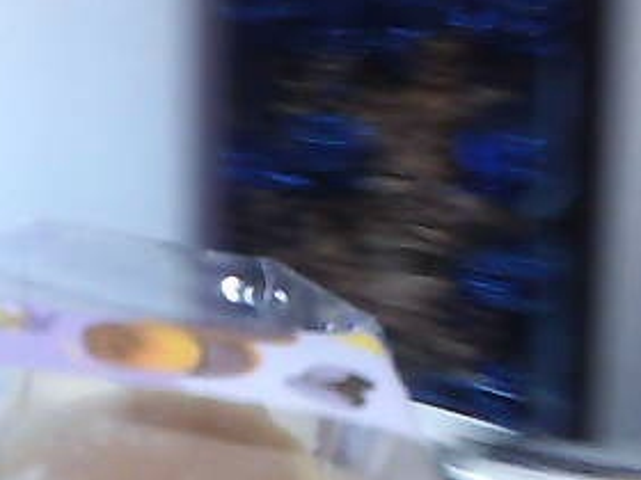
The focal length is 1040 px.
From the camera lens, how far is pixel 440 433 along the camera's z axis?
0.411 metres

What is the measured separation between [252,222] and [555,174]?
0.168 m

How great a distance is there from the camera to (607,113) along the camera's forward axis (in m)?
0.580

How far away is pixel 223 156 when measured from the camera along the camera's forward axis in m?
0.561

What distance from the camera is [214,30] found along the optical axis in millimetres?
559

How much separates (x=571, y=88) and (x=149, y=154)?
9.94 inches

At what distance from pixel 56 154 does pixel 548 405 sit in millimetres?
332

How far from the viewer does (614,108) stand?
590 millimetres

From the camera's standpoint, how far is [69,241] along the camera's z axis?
2.167 feet

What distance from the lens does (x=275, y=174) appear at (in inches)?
22.48

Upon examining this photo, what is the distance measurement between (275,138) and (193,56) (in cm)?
6.2

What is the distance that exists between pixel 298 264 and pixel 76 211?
17.1cm

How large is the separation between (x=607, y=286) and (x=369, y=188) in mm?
137

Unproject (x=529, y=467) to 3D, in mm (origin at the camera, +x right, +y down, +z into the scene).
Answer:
(76, 83, 381)

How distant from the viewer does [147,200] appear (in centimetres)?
66.7

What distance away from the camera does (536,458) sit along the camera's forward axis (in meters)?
0.392

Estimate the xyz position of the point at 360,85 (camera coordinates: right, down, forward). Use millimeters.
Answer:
(21, -84, 592)

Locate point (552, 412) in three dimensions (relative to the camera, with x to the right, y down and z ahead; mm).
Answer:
(126, 95, 580)
